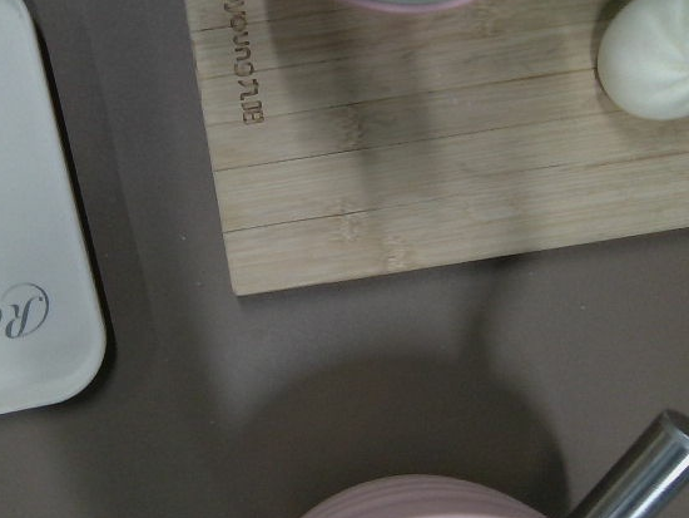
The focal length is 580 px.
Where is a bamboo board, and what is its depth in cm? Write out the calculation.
Pixel: (388, 153)
Endpoints: (204, 117), (633, 117)
Apparent span = 633 - 204 = 429 px
Real span: about 21.1 cm
Distance = focal length * real span / apparent span = 580 * 21.1 / 429 = 28.5 cm
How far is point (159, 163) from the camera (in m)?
0.301
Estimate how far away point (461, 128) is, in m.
0.285
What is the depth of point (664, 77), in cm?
25.4
